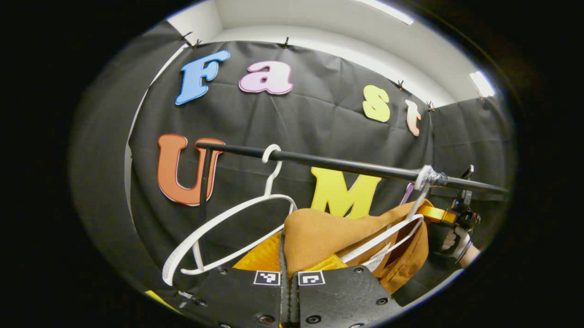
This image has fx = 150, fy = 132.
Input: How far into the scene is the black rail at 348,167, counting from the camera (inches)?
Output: 6.6 in.
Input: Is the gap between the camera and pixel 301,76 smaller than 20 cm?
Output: No.
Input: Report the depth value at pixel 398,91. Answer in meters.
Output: 0.615 m.
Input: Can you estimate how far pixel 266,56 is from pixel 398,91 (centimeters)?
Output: 76.8 cm.
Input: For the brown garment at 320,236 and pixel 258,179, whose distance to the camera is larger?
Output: Pixel 258,179.
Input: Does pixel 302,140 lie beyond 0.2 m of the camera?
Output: Yes.
